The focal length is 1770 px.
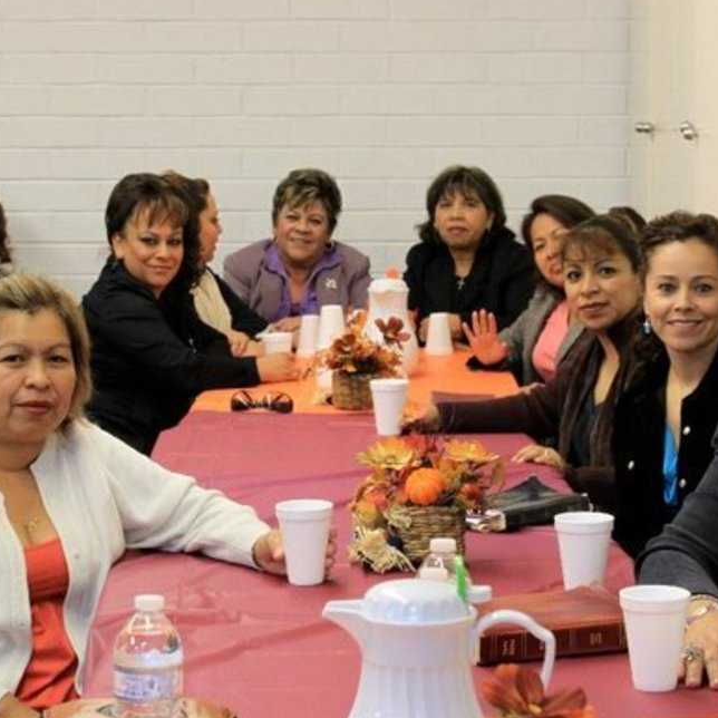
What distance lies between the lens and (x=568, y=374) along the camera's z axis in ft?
15.2

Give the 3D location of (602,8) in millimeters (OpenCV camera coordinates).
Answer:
(1108, -1595, 8061)

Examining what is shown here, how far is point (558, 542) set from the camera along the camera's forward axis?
9.98 ft

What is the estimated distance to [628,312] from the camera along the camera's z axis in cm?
449

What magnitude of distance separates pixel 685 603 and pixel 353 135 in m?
6.07

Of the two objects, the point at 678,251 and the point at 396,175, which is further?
the point at 396,175

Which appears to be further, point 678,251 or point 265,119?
point 265,119

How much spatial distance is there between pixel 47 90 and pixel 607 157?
257 centimetres

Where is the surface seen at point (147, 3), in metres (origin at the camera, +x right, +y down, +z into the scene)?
(-0.96, -1.61, 8.02)

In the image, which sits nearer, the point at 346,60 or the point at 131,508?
the point at 131,508

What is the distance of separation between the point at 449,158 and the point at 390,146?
28 cm

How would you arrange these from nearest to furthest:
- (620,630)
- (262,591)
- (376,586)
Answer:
(376,586) < (620,630) < (262,591)

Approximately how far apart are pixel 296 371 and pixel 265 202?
104 inches

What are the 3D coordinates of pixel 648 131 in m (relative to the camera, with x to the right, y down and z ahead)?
(1.23, -0.97, 7.56)

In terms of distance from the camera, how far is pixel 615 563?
293 cm

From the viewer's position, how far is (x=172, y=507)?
3.16 metres

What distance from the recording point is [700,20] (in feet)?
20.9

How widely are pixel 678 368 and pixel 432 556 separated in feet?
5.10

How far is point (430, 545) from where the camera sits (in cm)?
248

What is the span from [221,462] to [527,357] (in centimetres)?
227

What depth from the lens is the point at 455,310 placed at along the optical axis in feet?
23.6

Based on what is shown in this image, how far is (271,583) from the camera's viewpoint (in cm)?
290

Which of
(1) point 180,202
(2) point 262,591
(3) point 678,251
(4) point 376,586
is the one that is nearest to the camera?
(4) point 376,586
